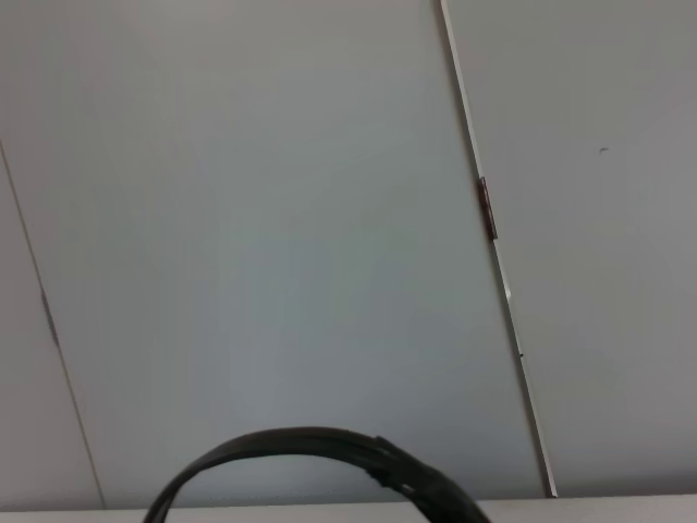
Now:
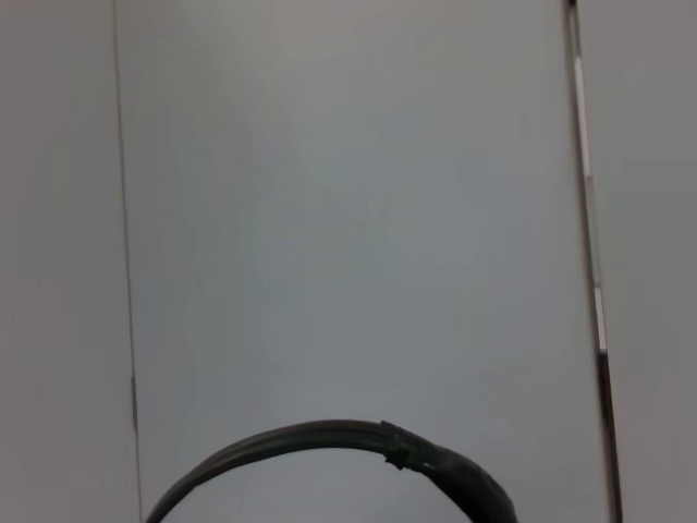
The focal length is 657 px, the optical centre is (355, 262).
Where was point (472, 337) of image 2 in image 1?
[362, 185]
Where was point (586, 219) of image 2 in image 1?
[448, 51]
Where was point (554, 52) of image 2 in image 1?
out of view
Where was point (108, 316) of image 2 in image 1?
[2, 237]
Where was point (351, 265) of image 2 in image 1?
[237, 138]
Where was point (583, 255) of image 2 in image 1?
[449, 86]
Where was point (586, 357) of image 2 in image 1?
[465, 183]
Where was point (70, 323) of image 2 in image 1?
out of view
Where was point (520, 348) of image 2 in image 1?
[406, 186]
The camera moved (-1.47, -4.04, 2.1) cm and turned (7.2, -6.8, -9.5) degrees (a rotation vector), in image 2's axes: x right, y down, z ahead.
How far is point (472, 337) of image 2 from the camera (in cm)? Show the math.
Match in image 1: (362, 185)
Lens distortion: small
Corrected for the turn = (362, 185) rotated by (-7.2, 6.8, 9.5) degrees = (446, 276)
Disparity in y = 276 - 337 = -61 px
Pixels from centre = 276 - 262 = 14 px
Depth = (focal length · move down - pixels from centre · move ahead) / disparity = (657 · (-4.04) - 14 · 2.1) / (-61) = (-2654.28 - 29.4) / (-61) = -2683.68 / (-61) = 44.0 cm
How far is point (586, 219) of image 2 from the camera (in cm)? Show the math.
Match in image 1: (448, 51)
Lens distortion: small
Corrected for the turn = (448, 51) rotated by (-7.2, 6.8, 9.5) degrees = (552, 159)
Disparity in y = 159 - 219 = -60 px
Pixels from centre = 159 - 262 = -103 px
Depth = (focal length · move down - pixels from centre · move ahead) / disparity = (657 · (-4.04) - (-103) · 2.1) / (-60) = (-2654.28 - (-216.3)) / (-60) = -2437.98 / (-60) = 40.6 cm
